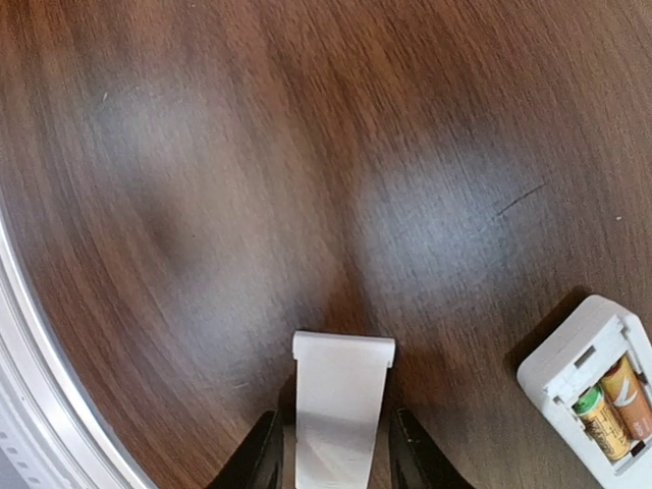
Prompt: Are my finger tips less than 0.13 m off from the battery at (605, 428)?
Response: yes

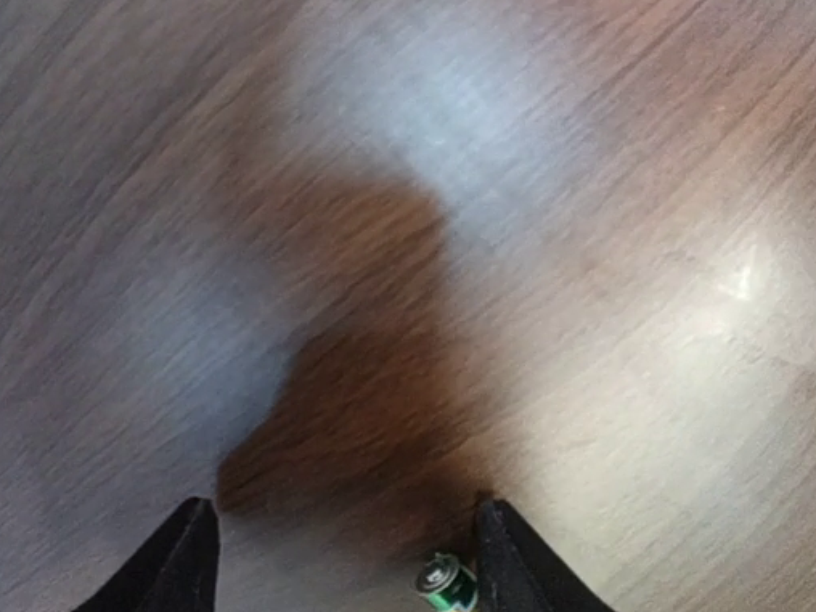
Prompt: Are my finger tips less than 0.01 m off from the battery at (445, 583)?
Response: no

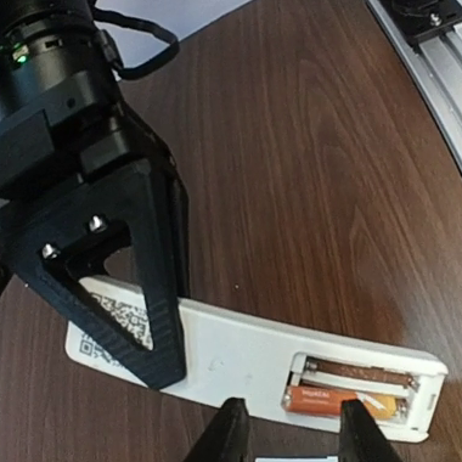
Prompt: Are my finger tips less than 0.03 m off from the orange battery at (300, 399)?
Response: no

